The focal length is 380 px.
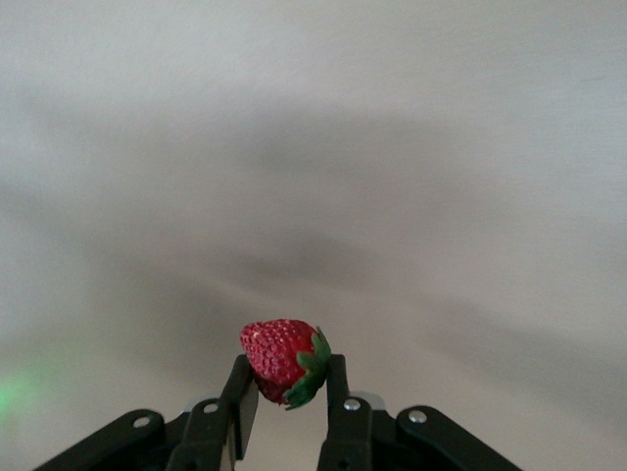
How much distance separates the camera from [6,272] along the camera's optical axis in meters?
0.421

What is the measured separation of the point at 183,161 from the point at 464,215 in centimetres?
20.9

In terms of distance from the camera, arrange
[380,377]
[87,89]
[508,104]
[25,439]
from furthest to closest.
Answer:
[25,439], [87,89], [380,377], [508,104]

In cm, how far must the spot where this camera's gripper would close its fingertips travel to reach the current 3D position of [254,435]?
20.3

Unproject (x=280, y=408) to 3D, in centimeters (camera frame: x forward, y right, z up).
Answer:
(31.2, -2.9, -14.2)

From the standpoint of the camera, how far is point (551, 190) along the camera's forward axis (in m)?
0.210

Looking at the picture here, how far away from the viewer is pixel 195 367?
0.344 meters

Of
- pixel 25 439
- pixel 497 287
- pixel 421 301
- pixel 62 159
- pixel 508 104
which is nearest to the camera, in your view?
pixel 508 104

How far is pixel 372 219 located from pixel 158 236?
188 mm

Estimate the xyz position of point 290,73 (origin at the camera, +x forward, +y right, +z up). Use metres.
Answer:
(0.247, -0.017, 0.107)

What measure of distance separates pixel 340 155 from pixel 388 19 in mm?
83

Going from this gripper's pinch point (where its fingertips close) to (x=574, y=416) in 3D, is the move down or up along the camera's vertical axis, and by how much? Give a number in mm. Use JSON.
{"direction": "down", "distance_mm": 52}

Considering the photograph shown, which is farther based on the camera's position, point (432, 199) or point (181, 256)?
point (181, 256)

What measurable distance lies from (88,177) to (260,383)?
0.950 feet

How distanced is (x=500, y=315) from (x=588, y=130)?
11.6 cm

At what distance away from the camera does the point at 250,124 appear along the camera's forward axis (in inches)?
10.48

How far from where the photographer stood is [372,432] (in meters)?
0.108

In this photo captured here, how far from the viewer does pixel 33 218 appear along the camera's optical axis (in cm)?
38.0

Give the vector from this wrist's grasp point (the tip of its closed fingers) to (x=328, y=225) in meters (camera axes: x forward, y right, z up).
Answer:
(0.100, 0.020, 0.068)

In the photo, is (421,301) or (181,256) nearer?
(421,301)

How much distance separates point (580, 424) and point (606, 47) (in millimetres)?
217

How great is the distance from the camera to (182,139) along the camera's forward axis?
29.0cm

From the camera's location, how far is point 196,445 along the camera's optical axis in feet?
0.304

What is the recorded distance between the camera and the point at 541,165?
209 millimetres

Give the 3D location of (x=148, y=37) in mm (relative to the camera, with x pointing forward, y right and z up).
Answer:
(280, -125, 148)

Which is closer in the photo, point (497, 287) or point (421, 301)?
point (497, 287)

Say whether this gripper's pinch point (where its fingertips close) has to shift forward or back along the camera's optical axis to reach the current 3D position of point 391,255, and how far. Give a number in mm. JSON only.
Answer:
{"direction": "forward", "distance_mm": 89}
